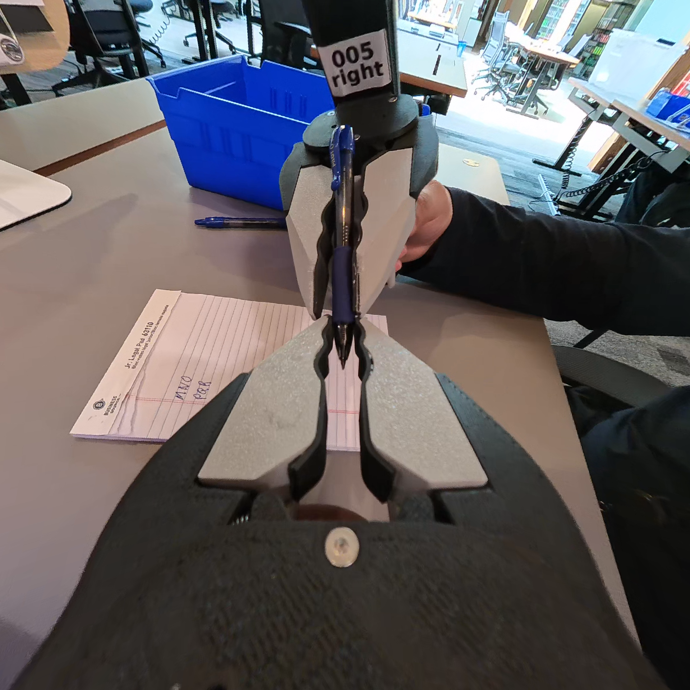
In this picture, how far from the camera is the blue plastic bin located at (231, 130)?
0.298 m
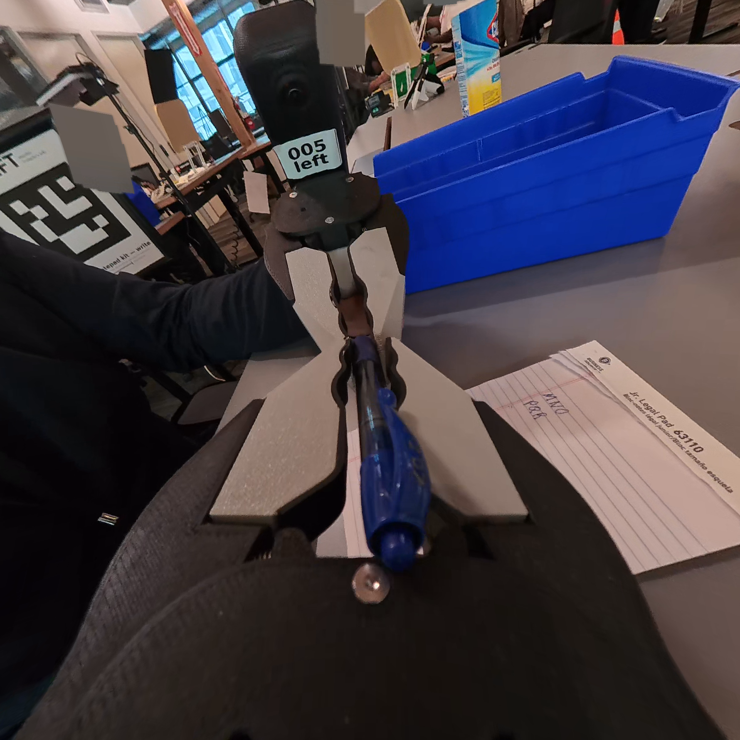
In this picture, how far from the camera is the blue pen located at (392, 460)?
0.058 m
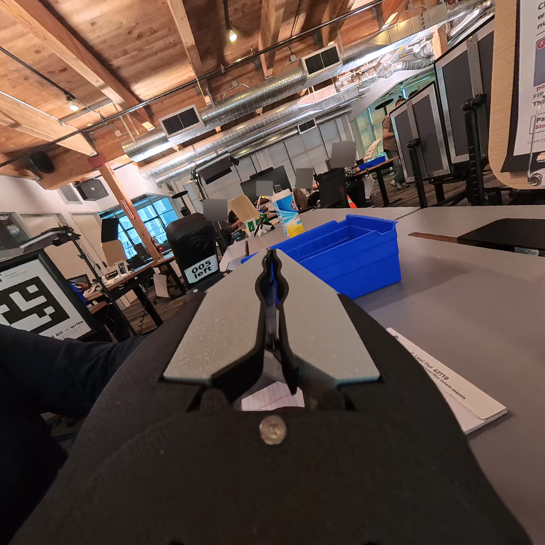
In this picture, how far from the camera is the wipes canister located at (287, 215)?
0.939 m
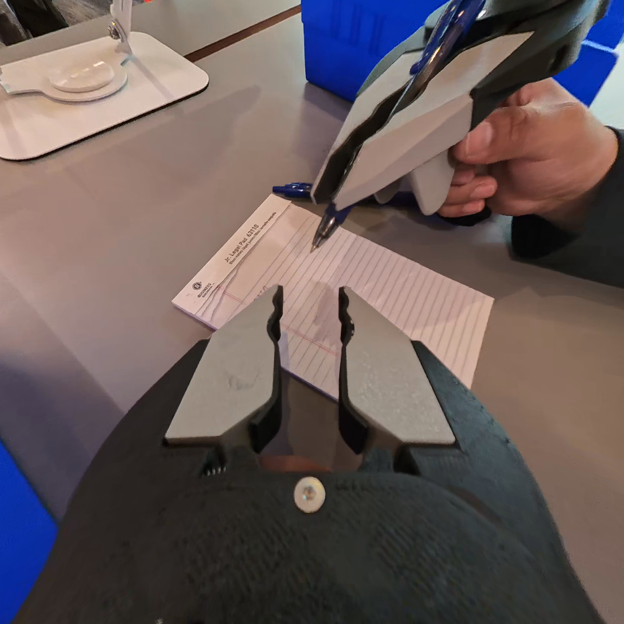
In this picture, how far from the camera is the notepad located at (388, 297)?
0.199 m
